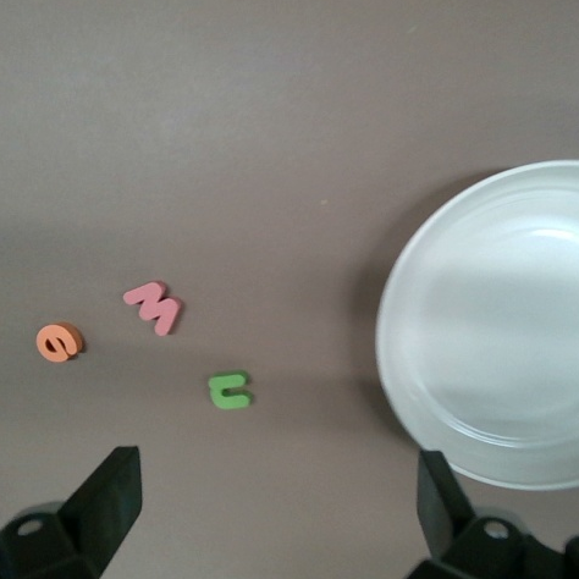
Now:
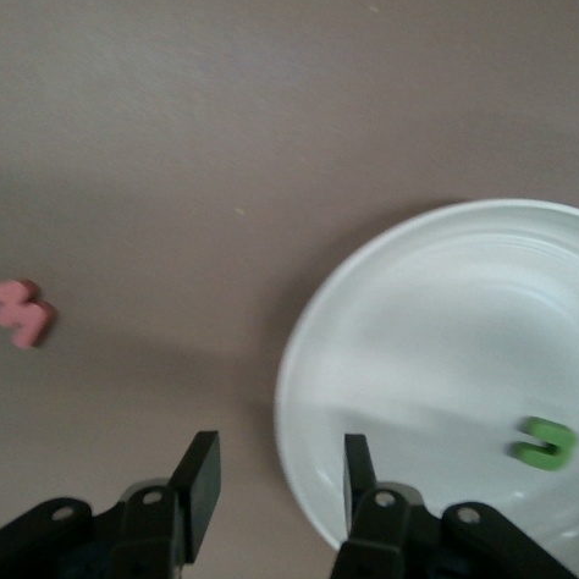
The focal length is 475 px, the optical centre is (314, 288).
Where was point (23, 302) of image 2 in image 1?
[159, 298]
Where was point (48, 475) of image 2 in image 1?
[189, 437]
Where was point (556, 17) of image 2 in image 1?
[557, 13]
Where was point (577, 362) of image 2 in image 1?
out of view
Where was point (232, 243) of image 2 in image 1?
[320, 228]
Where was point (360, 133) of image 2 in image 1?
[412, 127]
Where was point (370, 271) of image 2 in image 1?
[435, 234]
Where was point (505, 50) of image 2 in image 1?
[519, 45]
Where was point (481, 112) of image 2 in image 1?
[507, 97]
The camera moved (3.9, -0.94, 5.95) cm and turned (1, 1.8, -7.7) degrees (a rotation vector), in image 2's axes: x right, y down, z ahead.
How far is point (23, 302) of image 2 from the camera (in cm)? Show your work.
Match in image 1: (159, 298)
Lens distortion: small
With the camera's turn undone = (159, 298) rotated by (-1, -1.8, 7.7) degrees = (142, 284)
Parallax in x = 142 - 23 = 119 px
Pixels from centre = 142 - 314 = -172 px
Depth = (focal length × move right - pixels from centre × move ahead) / parallax = (475 × 3.9 - (-172) × 5.95) / 119 = (1852.5 - (-1023.4)) / 119 = 2875.9 / 119 = 24.2 cm
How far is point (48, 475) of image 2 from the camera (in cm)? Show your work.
Match in image 1: (189, 437)
Lens distortion: small
With the camera's turn undone = (189, 437) rotated by (-1, -1.8, 7.7) degrees = (152, 428)
Parallax in x = 152 - 48 = 104 px
Pixels from centre = 152 - 314 = -162 px
Depth = (focal length × move right - pixels from centre × move ahead) / parallax = (475 × 3.9 - (-162) × 5.95) / 104 = (1852.5 - (-963.9)) / 104 = 2816.4 / 104 = 27.1 cm
